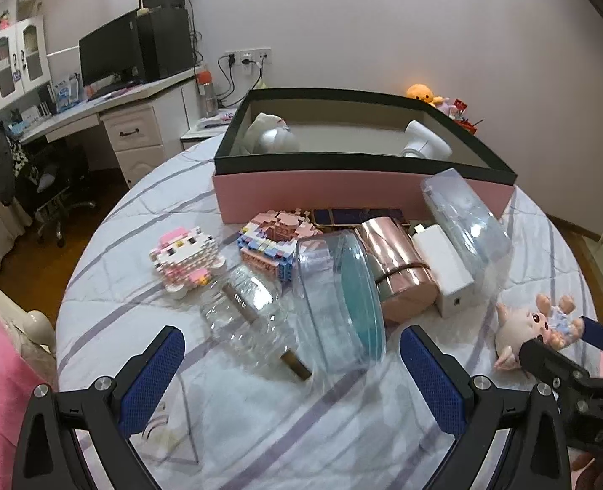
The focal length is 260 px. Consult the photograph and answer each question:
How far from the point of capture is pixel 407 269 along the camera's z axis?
133 mm

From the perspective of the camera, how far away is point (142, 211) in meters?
0.218

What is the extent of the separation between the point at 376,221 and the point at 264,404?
0.405 feet

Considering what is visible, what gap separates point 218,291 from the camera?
6.27 inches

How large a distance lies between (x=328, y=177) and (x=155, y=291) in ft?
0.486

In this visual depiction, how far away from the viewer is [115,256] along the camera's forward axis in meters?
0.175

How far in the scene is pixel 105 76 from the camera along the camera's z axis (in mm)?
951

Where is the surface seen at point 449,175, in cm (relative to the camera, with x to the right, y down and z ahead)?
(11.1, -5.3, 16.7)

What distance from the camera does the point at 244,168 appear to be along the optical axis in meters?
0.179

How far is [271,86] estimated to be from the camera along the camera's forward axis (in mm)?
1200

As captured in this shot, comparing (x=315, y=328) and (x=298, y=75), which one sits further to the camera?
(x=298, y=75)

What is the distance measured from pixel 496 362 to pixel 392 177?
0.510ft

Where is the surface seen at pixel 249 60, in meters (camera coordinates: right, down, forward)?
(-0.257, -0.961, 1.081)

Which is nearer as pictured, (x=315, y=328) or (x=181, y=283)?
(x=315, y=328)

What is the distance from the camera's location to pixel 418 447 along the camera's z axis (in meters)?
0.093

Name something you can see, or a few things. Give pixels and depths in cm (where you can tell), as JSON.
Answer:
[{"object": "clear glass bottle", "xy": [250, 321]}, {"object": "white charger", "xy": [444, 262], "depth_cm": 14.0}, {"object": "monitor", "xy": [107, 56]}, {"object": "rose-gold case", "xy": [398, 266], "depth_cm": 13.3}, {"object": "pig doll", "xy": [537, 325]}, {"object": "clear plastic case", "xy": [465, 224]}]

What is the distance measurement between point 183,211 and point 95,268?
0.316 ft

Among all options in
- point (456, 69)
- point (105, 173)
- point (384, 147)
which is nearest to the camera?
point (384, 147)
